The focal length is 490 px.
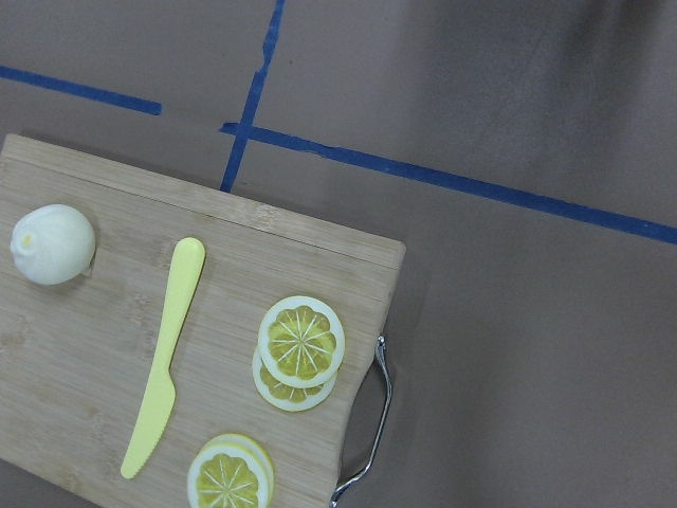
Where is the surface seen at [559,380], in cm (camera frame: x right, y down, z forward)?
(13.9, 8.1, 30.9)

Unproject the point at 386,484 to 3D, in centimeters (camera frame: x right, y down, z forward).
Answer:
(3.1, 15.4, 32.5)

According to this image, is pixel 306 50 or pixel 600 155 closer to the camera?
pixel 600 155

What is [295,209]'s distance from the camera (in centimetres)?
35.2

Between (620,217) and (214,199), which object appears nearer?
(620,217)

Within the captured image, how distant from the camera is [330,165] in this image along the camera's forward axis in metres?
0.349

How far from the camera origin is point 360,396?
0.331 metres

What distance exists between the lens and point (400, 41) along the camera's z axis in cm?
34.5

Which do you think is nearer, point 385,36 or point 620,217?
point 620,217

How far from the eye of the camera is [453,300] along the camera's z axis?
0.325 metres

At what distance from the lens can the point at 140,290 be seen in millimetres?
355

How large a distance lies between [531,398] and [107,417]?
0.967ft

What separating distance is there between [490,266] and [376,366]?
101 mm

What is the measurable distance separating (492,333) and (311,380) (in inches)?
4.79

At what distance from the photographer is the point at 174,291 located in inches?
13.59

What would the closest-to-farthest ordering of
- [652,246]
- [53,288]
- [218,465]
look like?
[652,246], [218,465], [53,288]

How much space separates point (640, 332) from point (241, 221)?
0.268 meters

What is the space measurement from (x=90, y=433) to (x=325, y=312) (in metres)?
0.199

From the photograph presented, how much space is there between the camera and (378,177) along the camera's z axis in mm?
342

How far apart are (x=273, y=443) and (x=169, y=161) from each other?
221 mm

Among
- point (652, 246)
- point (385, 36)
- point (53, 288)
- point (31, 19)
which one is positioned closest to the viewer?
point (652, 246)

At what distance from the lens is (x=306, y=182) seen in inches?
13.86

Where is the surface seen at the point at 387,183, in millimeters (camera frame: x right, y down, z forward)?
(33, -48, 340)
